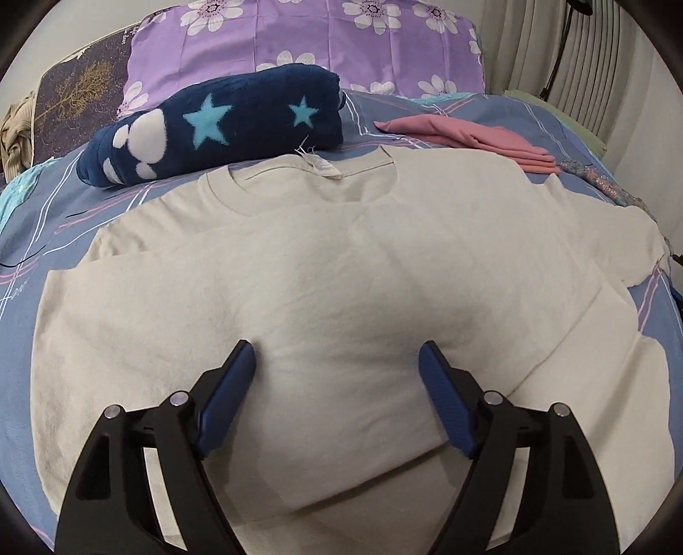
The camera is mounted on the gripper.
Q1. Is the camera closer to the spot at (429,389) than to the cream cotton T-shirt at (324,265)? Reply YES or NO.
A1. YES

